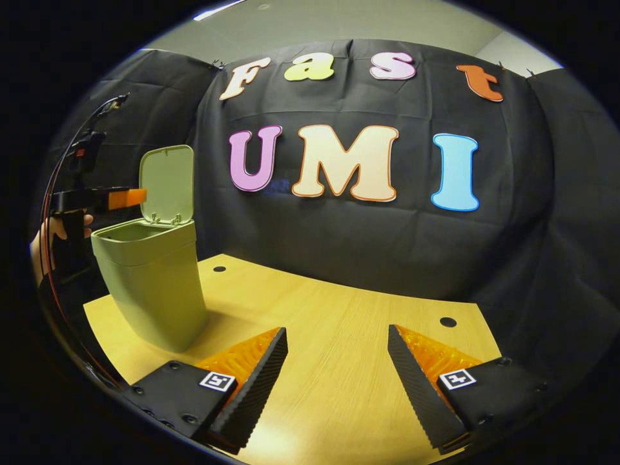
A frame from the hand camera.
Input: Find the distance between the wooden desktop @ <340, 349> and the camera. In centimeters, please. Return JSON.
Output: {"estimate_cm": 40.1}
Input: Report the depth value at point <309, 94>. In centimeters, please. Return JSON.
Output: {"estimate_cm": 68.0}
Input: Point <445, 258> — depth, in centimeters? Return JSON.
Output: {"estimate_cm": 59.8}
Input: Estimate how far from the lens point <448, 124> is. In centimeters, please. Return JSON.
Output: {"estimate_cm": 51.6}
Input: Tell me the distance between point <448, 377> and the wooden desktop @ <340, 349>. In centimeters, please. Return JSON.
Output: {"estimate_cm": 41.3}
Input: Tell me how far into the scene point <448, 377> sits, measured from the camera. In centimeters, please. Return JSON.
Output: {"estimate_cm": 5.4}
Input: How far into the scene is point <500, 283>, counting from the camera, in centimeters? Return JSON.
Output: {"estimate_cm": 52.6}
